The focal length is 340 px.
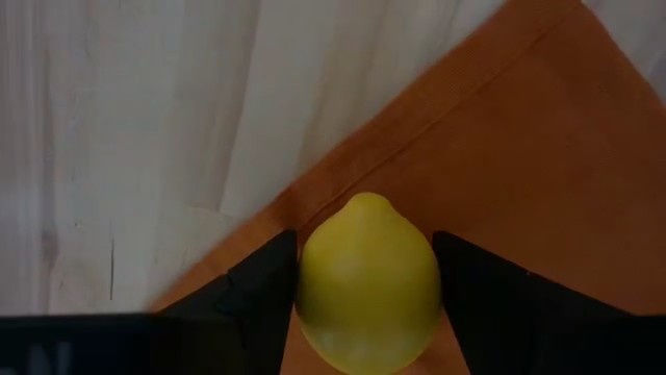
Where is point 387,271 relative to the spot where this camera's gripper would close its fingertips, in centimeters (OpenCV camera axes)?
(0.3, 0.2, -2.3)

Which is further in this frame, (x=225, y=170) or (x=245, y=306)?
(x=225, y=170)

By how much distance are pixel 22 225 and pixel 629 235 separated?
8.69 inches

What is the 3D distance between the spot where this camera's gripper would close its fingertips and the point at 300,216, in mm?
25

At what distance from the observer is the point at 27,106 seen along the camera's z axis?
0.12 m

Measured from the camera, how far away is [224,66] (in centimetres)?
10.8

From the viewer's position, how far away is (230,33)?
4.12 inches

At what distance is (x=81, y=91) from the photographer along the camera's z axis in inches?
4.53

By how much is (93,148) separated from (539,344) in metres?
0.14

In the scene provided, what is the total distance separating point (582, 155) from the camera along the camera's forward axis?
0.10m

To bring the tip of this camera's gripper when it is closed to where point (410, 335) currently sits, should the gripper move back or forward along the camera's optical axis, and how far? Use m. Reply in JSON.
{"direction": "back", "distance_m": 0.020}

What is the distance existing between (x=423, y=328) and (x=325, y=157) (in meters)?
0.06

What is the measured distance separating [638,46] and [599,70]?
1.3 centimetres

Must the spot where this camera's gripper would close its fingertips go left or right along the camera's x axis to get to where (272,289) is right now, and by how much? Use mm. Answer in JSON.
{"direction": "left", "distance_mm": 24}

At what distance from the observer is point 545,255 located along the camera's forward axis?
110mm

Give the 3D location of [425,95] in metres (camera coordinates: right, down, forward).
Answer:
(0.027, -0.028, 0.100)

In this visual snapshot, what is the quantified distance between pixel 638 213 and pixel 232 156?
13.1 cm

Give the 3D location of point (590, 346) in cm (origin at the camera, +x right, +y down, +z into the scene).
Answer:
(3.7, 2.2, 4.8)

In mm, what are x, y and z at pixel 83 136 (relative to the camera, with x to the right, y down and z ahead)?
(-90, -19, 120)

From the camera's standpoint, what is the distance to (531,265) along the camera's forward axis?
0.366ft

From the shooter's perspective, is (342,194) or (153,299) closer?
(342,194)

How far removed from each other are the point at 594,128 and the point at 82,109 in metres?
0.17

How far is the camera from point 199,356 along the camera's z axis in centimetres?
4.6

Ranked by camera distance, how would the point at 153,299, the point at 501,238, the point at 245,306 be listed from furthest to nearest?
1. the point at 153,299
2. the point at 501,238
3. the point at 245,306

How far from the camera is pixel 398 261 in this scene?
0.09 metres

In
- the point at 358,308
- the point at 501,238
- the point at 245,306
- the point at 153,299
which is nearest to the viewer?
the point at 245,306

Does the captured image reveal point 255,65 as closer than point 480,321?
No
